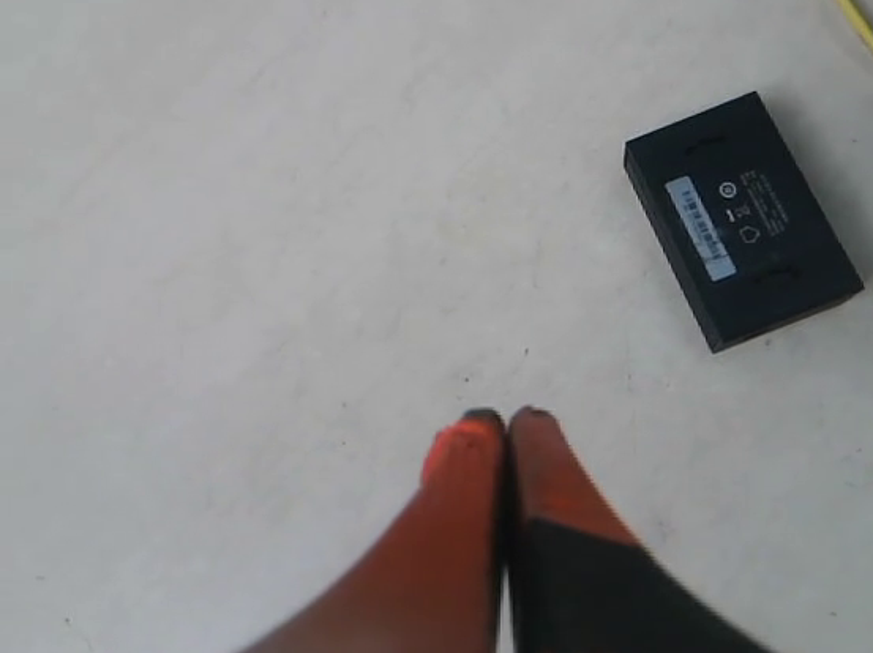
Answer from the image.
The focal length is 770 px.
**how wide would u say the black box is
Measure in centimeters.**
5.3 centimeters

**What's the span of the black box along its longest direction, in centimeters?**
8.0 centimeters

**Distance of the black box from the lens, in centimeters?**
26.7 centimeters

